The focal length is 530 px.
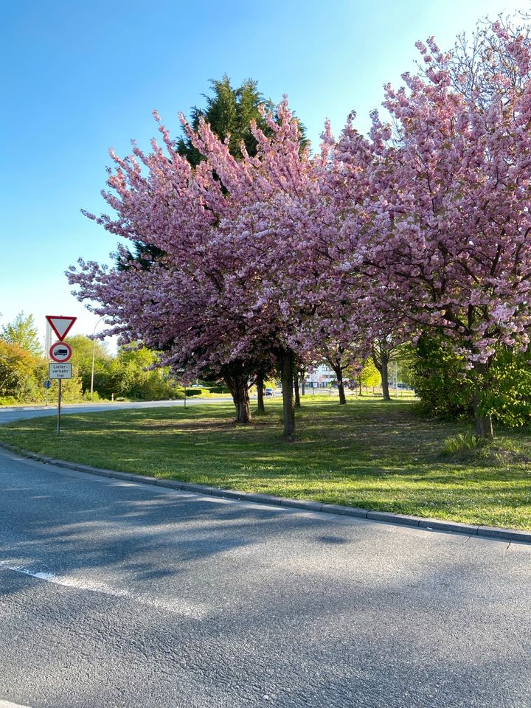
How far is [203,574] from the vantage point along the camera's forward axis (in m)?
4.55

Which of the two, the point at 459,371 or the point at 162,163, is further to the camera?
the point at 162,163

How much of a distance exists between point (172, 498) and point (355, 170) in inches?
293

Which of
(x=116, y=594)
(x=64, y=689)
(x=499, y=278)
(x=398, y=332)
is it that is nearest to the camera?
(x=64, y=689)

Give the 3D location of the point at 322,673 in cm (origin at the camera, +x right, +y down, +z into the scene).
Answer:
(32, 181, 300)

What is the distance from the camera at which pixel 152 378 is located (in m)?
52.7

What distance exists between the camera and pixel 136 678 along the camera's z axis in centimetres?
294

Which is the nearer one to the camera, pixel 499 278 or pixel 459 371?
pixel 499 278

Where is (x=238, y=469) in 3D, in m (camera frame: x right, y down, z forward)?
(-0.51, 2.17, 9.95)

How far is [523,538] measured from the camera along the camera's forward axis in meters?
5.63

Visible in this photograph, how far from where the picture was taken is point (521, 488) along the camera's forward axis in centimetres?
824

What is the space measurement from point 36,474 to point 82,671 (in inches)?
287

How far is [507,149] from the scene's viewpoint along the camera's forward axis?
9227 millimetres

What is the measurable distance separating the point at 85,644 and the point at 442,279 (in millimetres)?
9358

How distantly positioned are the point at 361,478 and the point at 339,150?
21.3ft

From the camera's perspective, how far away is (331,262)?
1105 cm

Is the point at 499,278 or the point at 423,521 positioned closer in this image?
the point at 423,521

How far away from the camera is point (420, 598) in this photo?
13.4 feet

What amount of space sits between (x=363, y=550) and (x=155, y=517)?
2604 millimetres

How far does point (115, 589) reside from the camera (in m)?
4.17

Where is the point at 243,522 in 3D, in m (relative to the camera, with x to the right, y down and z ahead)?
(-0.26, 1.98, 6.23)

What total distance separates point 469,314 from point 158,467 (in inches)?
286

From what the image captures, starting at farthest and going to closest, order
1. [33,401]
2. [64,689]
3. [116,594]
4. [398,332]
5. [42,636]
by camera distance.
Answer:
[33,401], [398,332], [116,594], [42,636], [64,689]
